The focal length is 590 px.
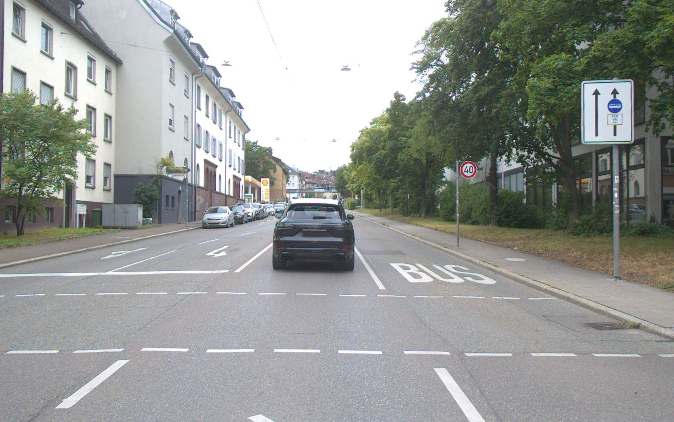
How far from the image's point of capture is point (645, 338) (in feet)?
23.9

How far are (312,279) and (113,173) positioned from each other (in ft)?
95.4

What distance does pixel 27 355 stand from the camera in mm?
6294

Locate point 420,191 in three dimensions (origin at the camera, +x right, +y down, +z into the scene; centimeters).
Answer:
(654, -142, 4652)

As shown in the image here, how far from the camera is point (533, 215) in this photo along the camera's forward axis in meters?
32.2

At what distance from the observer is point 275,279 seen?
41.3 ft

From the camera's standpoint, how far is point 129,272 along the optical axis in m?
14.1

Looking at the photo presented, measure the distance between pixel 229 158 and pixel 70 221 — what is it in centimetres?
3403

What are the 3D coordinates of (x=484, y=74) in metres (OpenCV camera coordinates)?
(6.31, -5.57, 25.30)

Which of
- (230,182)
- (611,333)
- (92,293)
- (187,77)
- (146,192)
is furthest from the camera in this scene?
(230,182)

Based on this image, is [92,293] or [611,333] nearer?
[611,333]

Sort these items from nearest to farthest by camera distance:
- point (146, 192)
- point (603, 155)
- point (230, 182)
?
point (603, 155) → point (146, 192) → point (230, 182)

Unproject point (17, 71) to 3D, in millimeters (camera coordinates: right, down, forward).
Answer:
(-13952, -5786, 25988)

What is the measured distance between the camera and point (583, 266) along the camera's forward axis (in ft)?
47.2

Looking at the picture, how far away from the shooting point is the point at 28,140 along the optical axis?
74.8 feet

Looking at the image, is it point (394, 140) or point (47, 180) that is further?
point (394, 140)

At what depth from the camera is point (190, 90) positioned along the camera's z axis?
46.9 meters

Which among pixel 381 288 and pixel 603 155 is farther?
pixel 603 155

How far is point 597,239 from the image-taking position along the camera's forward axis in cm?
1892

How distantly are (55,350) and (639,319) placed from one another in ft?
24.5

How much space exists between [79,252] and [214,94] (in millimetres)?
36896

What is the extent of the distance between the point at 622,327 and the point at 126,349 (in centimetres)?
637

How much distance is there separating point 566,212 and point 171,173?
2479cm
